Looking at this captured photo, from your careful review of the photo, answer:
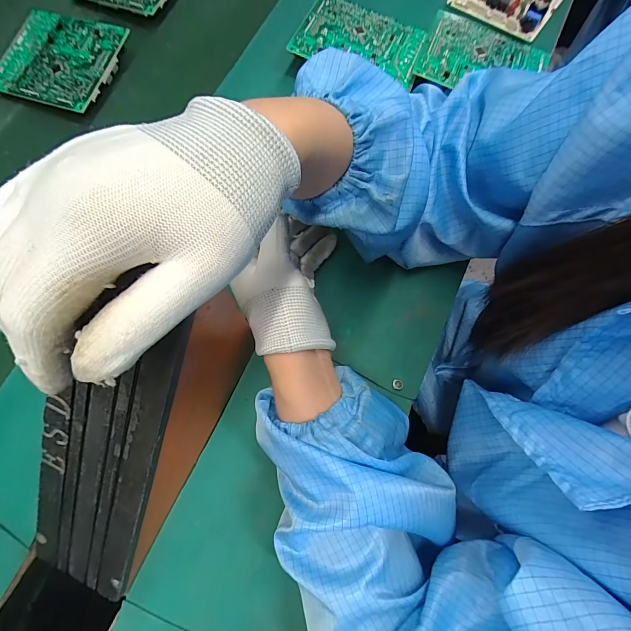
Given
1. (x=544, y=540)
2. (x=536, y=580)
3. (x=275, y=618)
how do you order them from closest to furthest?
(x=536, y=580) < (x=544, y=540) < (x=275, y=618)

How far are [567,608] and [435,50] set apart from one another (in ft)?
1.584

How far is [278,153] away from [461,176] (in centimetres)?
16.7

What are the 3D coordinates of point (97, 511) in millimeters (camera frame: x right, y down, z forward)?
(-145, 131, 224)

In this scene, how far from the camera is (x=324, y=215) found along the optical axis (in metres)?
0.244

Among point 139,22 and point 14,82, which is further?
point 139,22

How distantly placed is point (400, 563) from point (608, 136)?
11.22 inches

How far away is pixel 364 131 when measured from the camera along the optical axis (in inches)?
8.26

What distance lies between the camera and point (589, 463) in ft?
0.592

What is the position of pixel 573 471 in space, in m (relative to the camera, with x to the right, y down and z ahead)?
(0.135, 0.083, 0.183)

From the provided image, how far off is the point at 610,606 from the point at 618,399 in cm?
9.9

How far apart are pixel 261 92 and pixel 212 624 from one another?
1.798 feet

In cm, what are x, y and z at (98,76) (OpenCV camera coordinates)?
(-24.7, -26.9, 40.0)

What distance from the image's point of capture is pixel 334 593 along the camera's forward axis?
215 millimetres

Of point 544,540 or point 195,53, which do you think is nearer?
point 544,540

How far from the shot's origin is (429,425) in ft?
1.489

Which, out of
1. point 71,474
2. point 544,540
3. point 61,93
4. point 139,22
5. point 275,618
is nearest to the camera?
point 544,540

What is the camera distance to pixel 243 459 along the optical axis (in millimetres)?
298

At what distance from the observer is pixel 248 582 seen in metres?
0.271

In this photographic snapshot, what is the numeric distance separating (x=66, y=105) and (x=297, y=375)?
1.360ft

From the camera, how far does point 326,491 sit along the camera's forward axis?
0.226m

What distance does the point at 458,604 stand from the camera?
216 mm

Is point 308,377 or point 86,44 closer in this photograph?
point 308,377
